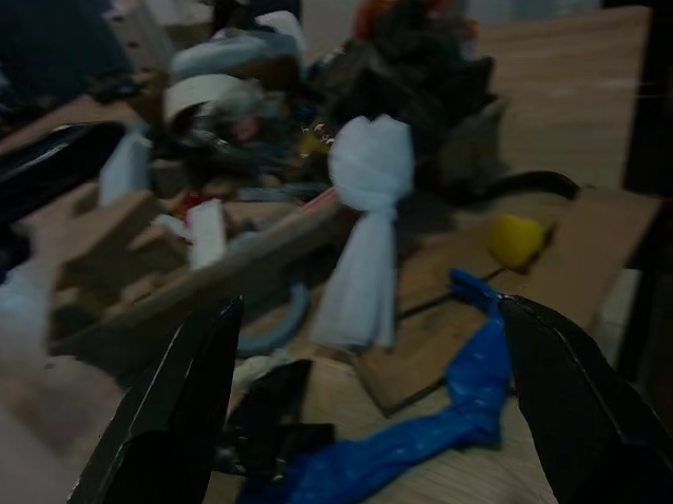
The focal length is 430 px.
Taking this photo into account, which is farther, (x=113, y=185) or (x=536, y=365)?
(x=113, y=185)

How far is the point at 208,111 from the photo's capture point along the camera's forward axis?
12.51 inches

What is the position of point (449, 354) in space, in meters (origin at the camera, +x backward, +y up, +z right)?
(-0.204, -0.049, 0.054)

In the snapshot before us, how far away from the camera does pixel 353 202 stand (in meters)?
0.235

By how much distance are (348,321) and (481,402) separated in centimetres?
7.5

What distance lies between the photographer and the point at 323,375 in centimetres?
21.7

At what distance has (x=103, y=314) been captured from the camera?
267 millimetres

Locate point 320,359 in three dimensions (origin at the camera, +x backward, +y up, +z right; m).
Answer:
(-0.227, -0.057, -0.009)

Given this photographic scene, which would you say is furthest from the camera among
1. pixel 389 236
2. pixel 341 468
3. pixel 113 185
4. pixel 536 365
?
pixel 113 185

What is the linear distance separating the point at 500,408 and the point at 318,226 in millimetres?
140

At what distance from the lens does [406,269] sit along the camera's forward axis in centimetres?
25.9

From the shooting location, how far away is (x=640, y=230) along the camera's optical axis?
0.224 m

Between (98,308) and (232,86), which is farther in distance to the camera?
(232,86)

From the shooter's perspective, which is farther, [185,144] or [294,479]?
[185,144]

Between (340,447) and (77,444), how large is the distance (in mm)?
150

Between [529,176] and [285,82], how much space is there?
20.8cm

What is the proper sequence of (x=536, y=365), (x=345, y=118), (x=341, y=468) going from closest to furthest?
(x=536, y=365)
(x=341, y=468)
(x=345, y=118)

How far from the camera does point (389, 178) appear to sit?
0.778ft

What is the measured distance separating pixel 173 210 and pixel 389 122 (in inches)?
8.53

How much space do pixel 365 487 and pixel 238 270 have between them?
0.437 ft

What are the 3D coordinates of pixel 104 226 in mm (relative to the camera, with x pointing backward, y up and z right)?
(-306, 19, -166)

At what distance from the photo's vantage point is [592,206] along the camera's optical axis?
0.802 ft

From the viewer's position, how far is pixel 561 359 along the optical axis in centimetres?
7.9
